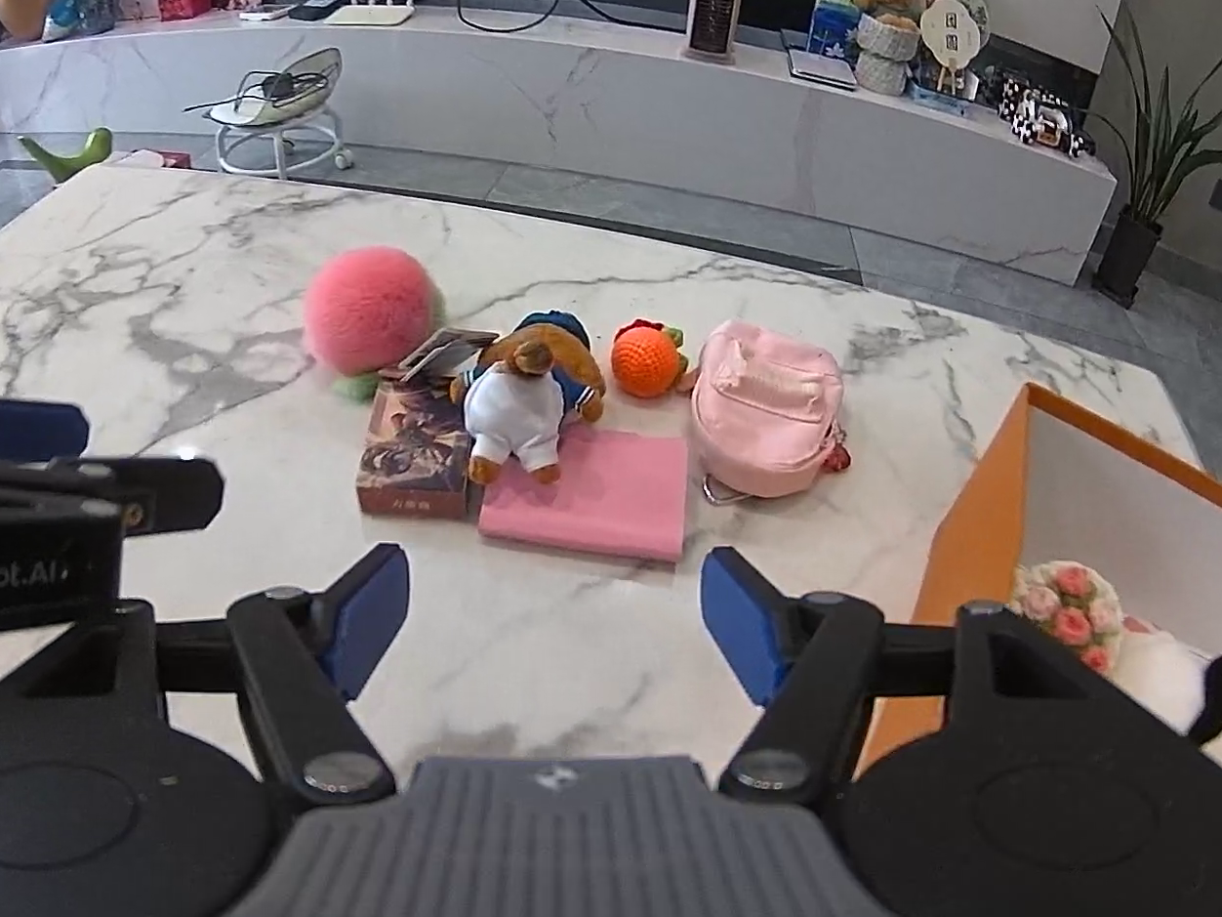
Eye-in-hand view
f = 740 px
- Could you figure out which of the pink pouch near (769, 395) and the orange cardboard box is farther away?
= pink pouch
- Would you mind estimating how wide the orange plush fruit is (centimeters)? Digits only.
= 4.6
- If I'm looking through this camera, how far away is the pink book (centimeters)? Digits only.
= 38.4
